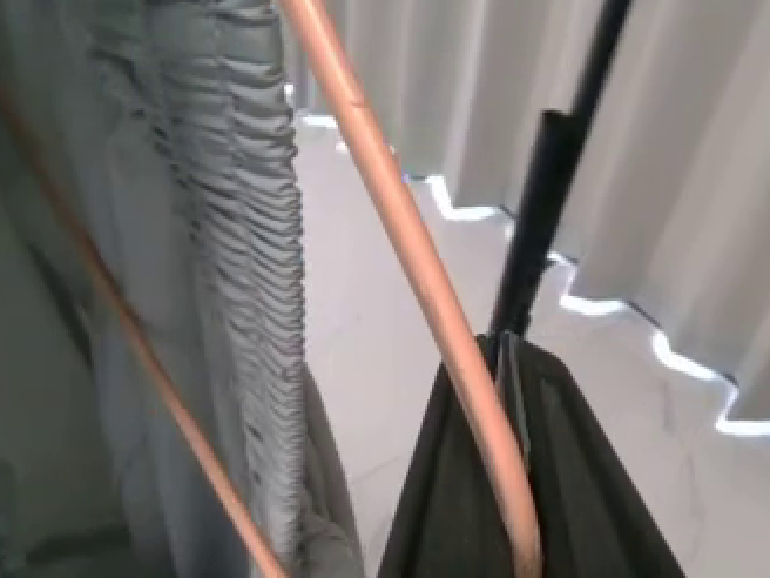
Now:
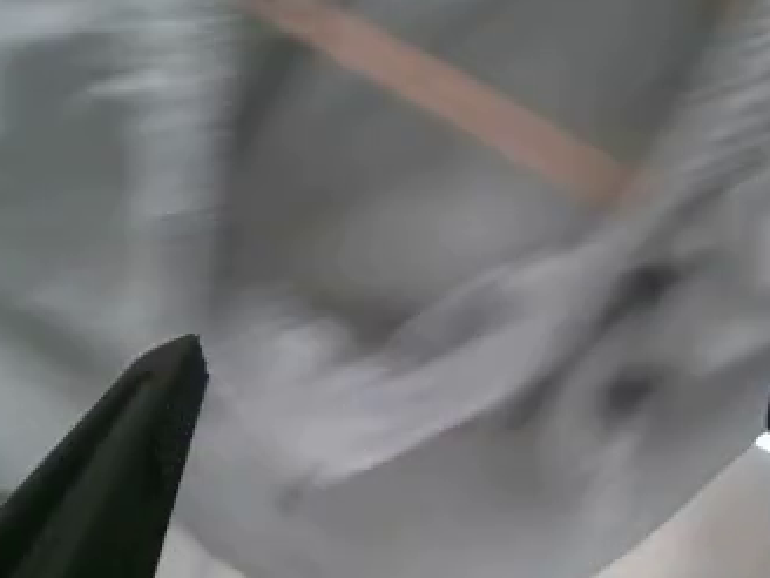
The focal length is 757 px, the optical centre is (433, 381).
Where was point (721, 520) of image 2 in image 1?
out of view
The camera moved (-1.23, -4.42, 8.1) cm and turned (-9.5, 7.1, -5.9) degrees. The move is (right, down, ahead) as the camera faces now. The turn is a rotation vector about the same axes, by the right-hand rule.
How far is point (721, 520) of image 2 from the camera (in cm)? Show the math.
In image 1: out of view, so can't triangulate
Estimated depth ≈ 127.2 cm
